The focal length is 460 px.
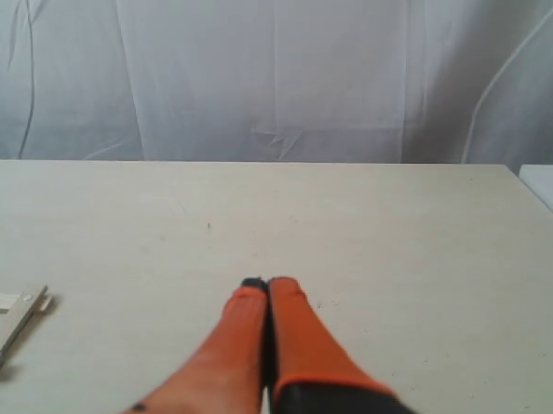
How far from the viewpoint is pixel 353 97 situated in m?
0.77

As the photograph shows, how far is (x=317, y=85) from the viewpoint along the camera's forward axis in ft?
2.49

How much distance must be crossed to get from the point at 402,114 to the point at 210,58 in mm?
336

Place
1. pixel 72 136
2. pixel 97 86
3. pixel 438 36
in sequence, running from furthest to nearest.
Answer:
pixel 72 136 → pixel 97 86 → pixel 438 36

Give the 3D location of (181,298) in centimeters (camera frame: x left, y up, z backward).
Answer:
(9.5, -9.0, -45.9)

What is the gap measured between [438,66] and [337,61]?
15.9 cm

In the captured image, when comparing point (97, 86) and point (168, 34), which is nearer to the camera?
point (168, 34)

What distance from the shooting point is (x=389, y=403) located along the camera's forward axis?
6.7 cm

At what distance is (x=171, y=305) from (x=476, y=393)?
275 mm

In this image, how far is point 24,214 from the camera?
585 millimetres

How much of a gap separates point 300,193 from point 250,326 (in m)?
0.55

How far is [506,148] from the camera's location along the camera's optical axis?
31.78 inches

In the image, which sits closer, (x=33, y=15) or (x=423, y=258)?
(x=423, y=258)

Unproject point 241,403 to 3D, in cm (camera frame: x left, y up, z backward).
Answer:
(0.5, -2.8, -6.6)

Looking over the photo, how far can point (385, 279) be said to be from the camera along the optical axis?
48.6 cm

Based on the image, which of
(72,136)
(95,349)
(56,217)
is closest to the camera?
(95,349)

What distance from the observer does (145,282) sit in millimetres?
478

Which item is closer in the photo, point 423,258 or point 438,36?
point 423,258

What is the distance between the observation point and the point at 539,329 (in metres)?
0.43

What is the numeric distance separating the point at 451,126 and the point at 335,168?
23.9 cm

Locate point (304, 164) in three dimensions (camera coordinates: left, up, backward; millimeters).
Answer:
(-45, 67, -717)

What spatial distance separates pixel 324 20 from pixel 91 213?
0.44 m

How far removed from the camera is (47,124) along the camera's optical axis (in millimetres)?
840
